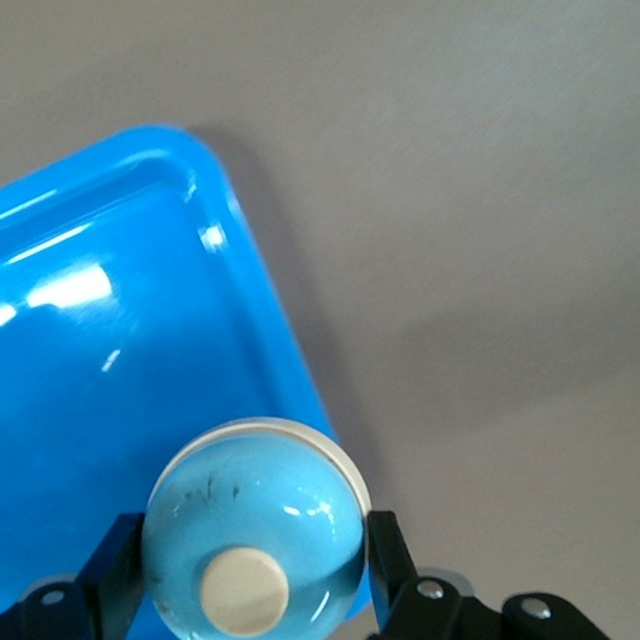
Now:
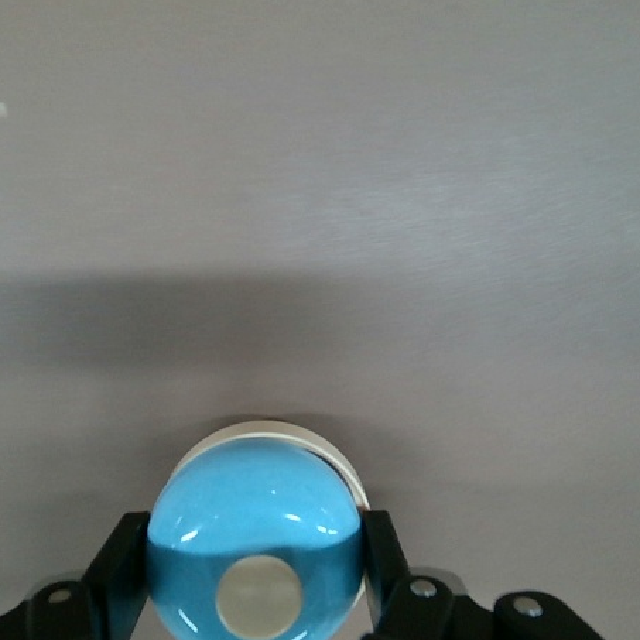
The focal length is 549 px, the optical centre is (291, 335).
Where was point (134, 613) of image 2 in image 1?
on the gripper
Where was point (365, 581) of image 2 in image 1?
on the gripper
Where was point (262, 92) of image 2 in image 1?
out of view
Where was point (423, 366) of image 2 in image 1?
out of view
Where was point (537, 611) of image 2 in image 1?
on the gripper
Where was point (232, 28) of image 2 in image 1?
out of view
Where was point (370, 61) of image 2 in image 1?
out of view
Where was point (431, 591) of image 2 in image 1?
on the gripper
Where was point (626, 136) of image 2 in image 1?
out of view
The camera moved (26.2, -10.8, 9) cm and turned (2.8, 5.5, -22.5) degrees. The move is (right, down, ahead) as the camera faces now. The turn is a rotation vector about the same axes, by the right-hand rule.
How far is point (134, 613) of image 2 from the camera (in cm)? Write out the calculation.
In image 1: it moves with the camera, so can't triangulate
Estimated depth: about 13.7 cm
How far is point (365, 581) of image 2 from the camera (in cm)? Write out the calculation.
In image 1: it moves with the camera, so can't triangulate
Estimated depth: about 14.2 cm
